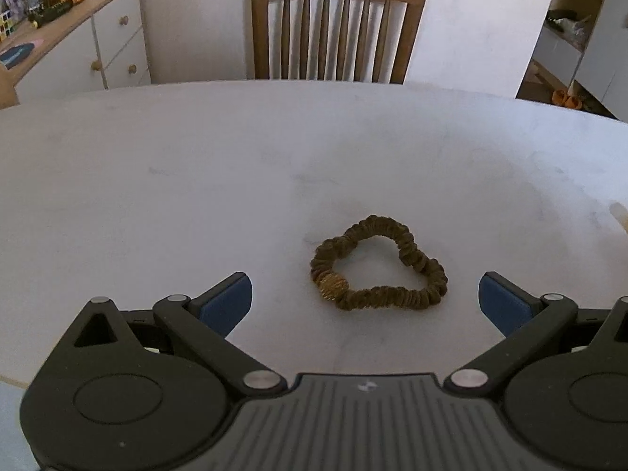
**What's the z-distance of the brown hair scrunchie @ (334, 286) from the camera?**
About 0.189 m

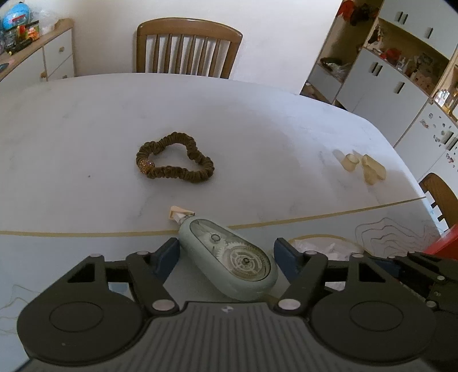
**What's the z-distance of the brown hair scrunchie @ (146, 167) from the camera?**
About 0.196 m

